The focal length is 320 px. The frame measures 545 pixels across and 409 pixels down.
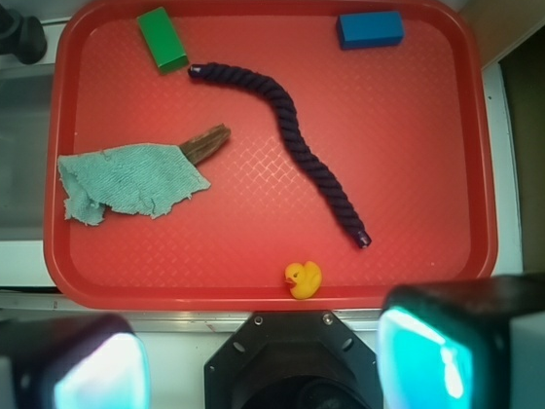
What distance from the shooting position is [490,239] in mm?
298

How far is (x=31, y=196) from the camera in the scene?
0.308 meters

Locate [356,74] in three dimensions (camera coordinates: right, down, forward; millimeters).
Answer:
(85, -131, 327)

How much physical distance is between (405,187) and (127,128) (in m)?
0.277

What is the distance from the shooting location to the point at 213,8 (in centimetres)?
32.5

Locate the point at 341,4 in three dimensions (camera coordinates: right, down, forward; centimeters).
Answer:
(7.0, -20.4, 32.6)

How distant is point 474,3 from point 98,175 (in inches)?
16.30

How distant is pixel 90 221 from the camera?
0.954 ft

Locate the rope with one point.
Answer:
(291,138)

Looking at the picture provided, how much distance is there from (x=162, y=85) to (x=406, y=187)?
26.1 centimetres

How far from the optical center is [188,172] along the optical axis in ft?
0.984

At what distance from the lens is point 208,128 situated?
1.028 ft

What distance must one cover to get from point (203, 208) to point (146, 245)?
0.064 m

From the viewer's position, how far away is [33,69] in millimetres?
324

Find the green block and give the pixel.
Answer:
(162, 39)

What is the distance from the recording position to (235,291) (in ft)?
0.949
